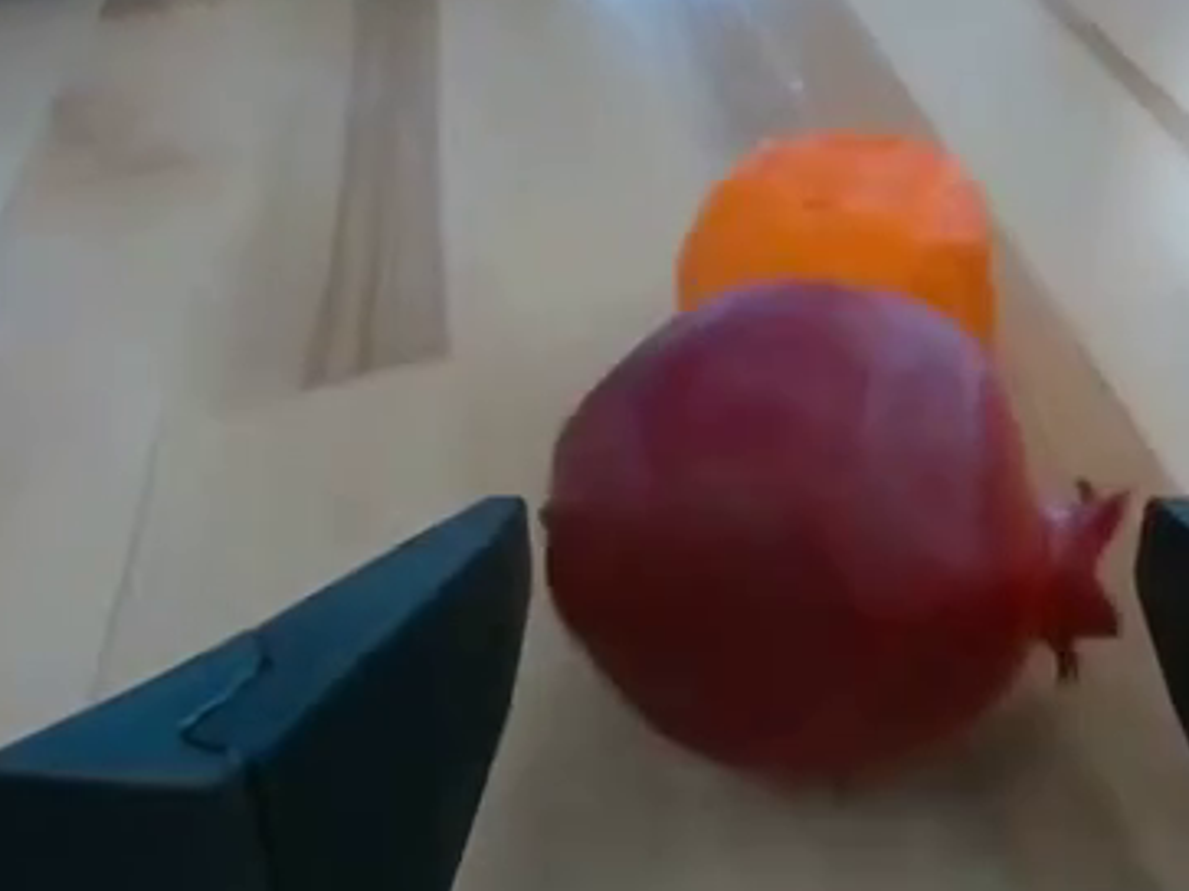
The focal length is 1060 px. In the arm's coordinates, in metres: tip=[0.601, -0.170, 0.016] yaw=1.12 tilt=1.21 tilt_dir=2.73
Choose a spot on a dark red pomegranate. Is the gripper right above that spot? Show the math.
Dark red pomegranate: pixel (863, 617)
Where the gripper would land: (865, 643)
Error right in the image ≈ 0.000 m
Error up in the image ≈ -0.019 m (measured parallel to the ground, though from here the point appears above the landing spot)
Image right, in the arm's axes = (cos(yaw), sin(yaw)) = (cos(1.12), sin(1.12)) = (0.436, 0.900)
Image up, in the arm's axes = (-sin(yaw), cos(yaw)) = (-0.900, 0.436)
Move = error right × image right + error up × image up = 0.000 × (0.436, 0.900) + (-0.019) × (-0.900, 0.436) = (0.017, -0.008) m
Target = tip + move = (0.601, -0.170) + (0.017, -0.008) = (0.618, -0.178) m
Length of the move = √(0.017² + (-0.008)²) = 0.019 m
Lined up (within 0.02 m)? 0.019 < 0.02, so yes
